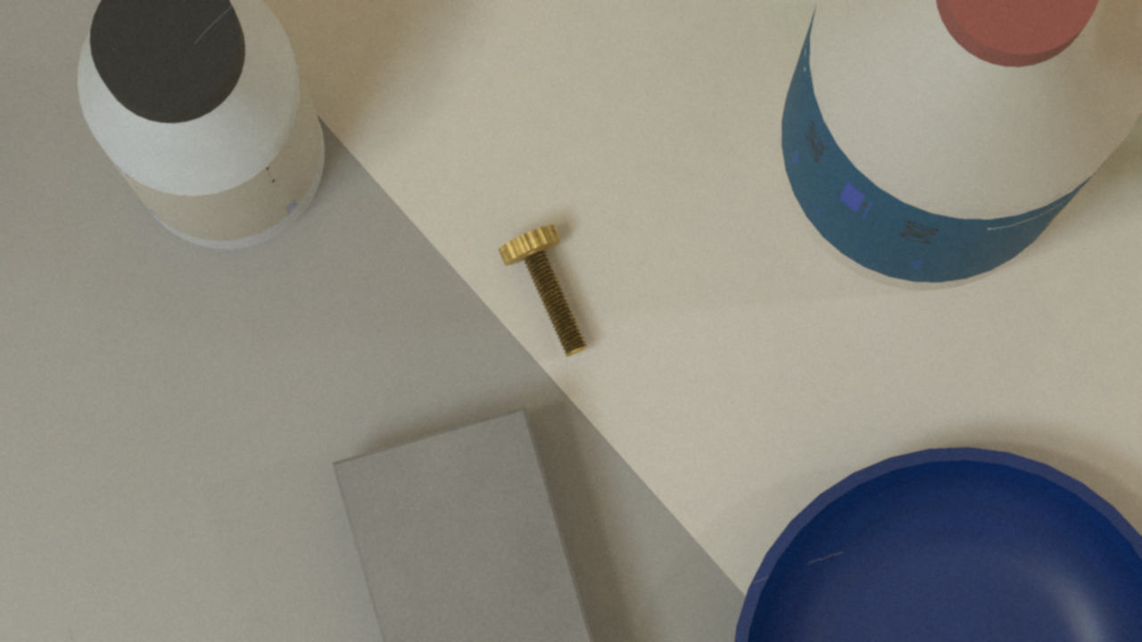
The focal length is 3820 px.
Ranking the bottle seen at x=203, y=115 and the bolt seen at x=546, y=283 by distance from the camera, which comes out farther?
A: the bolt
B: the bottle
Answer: A: the bolt
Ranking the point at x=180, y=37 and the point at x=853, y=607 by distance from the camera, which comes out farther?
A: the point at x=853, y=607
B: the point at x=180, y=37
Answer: A: the point at x=853, y=607
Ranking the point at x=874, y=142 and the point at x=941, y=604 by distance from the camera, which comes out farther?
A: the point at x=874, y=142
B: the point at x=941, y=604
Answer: B: the point at x=941, y=604
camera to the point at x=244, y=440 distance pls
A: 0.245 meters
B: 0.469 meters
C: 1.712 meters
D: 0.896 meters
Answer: D: 0.896 meters
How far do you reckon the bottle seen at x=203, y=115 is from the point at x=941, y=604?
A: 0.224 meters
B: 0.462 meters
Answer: A: 0.224 meters
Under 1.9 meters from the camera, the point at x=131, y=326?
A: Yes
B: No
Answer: A: Yes
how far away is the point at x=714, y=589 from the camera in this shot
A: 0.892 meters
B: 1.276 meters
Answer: A: 0.892 meters
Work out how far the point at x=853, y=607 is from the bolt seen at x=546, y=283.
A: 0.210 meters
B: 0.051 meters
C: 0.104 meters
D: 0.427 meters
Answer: C: 0.104 meters
